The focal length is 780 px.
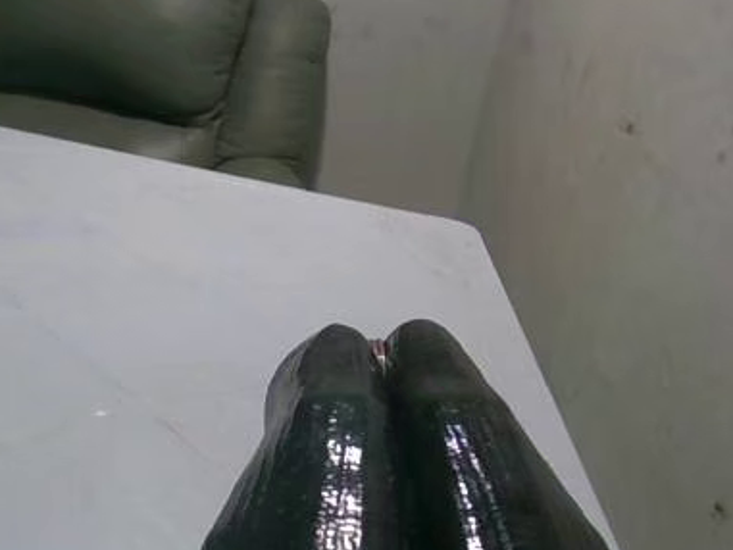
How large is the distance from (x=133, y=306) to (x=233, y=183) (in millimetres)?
374

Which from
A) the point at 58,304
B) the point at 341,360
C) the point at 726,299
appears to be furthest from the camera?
the point at 726,299

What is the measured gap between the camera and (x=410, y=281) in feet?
2.01

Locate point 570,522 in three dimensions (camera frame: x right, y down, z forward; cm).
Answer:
(1.7, 2.1, 6.7)

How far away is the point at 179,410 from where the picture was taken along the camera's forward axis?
1.215ft

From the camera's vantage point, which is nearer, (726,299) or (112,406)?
(112,406)

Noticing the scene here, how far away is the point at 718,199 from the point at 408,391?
26.01 inches

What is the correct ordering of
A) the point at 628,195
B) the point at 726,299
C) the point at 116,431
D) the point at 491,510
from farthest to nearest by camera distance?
the point at 628,195 → the point at 726,299 → the point at 116,431 → the point at 491,510

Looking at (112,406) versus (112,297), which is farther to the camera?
(112,297)

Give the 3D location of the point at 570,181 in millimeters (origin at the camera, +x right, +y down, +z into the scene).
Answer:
(248, -112, 988)

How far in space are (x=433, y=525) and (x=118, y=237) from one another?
53.4cm

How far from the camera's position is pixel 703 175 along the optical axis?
2.323 ft

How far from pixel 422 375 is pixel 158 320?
0.39m

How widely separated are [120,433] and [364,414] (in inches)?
11.65

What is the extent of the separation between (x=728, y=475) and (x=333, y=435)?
0.57m

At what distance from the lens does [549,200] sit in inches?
41.55

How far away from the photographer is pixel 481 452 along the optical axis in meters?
0.07

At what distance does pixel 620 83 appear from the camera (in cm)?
90.9

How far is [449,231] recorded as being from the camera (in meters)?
0.76

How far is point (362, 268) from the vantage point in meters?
0.62

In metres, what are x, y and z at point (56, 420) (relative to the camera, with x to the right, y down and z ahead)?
(-0.139, 0.065, 0.342)

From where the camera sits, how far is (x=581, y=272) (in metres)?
0.90

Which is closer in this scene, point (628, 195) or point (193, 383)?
point (193, 383)
